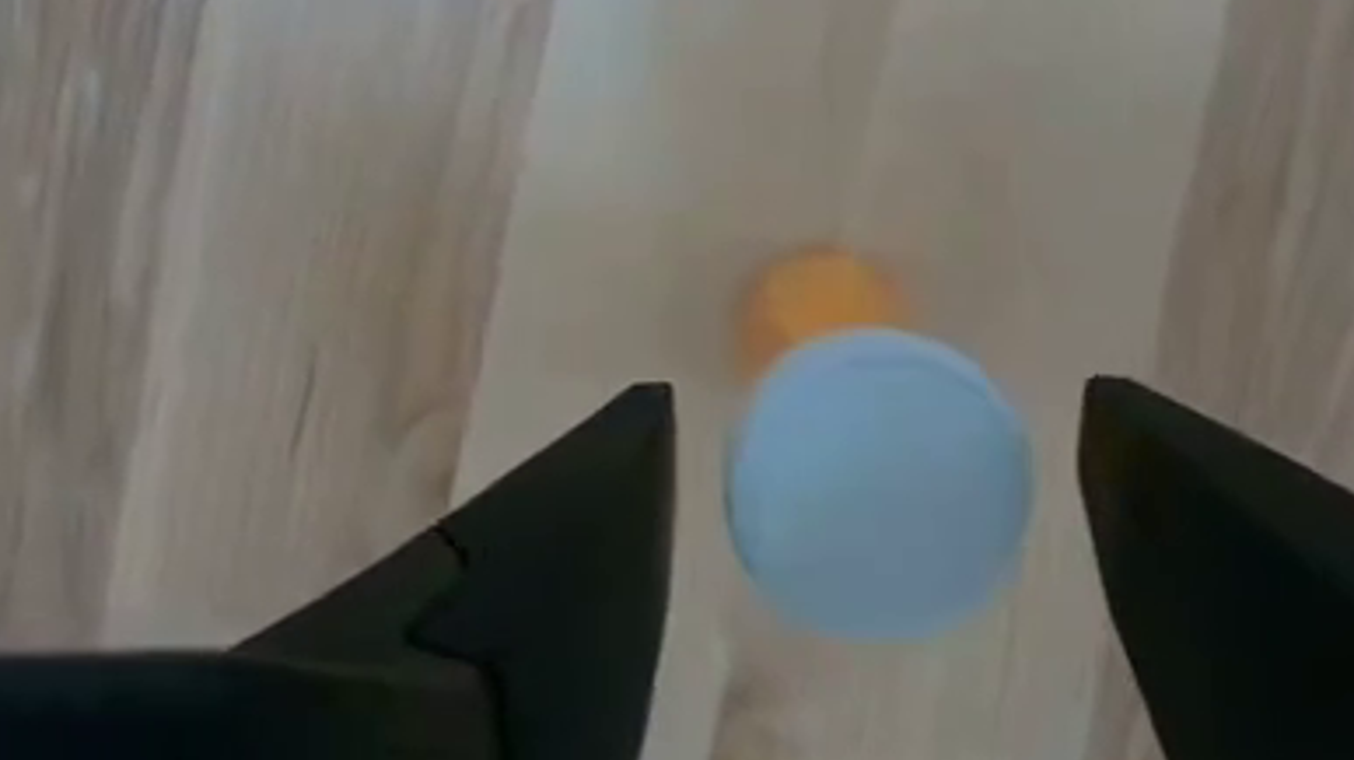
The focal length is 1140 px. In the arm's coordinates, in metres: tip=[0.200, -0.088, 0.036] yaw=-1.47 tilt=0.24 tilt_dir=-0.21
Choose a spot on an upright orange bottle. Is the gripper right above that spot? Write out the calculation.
Upright orange bottle: pixel (872, 467)
Going straight down, the gripper lands at: (879, 432)
Gap right in the image ≈ -0.003 m
Gap up in the image ≈ 0.002 m
Image right, in the arm's axes = (cos(yaw), sin(yaw)) = (cos(-1.47), sin(-1.47)) = (0.101, -0.995)
Image up, in the arm's axes = (-sin(yaw), cos(yaw)) = (0.995, 0.101)
Move = gap right · image right + gap up · image up = -0.003 · (0.101, -0.995) + 0.002 · (0.995, 0.101) = (0.002, 0.003) m
New position = tip + move = (0.200, -0.088) + (0.002, 0.003) = (0.202, -0.085) m
Length of the move = √(0.002² + 0.003²) = 0.004 m
Lined up (within 0.02 m)? 0.004 < 0.02, so yes
